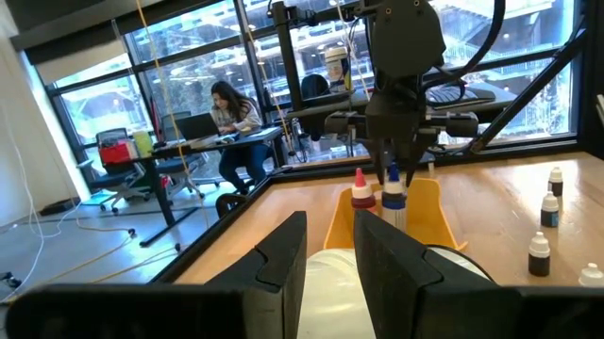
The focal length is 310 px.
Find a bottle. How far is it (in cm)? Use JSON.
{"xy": [540, 244], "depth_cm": 35.8}
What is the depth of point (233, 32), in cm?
340.0
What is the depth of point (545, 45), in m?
2.733
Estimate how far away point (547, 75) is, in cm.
68.2
